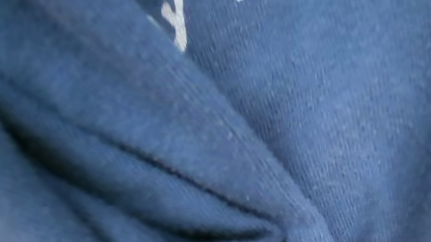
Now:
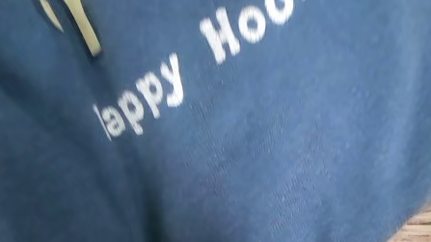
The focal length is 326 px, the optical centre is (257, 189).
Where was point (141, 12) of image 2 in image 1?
out of view
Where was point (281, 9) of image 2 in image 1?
out of view
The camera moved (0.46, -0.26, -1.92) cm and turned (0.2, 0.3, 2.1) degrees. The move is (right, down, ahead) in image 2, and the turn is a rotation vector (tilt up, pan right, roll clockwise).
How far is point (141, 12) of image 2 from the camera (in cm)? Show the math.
Match in image 1: out of view, so can't triangulate
Estimated depth: about 9.3 cm
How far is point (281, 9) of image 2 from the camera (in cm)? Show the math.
Match in image 1: out of view, so can't triangulate
Estimated depth: about 8.9 cm
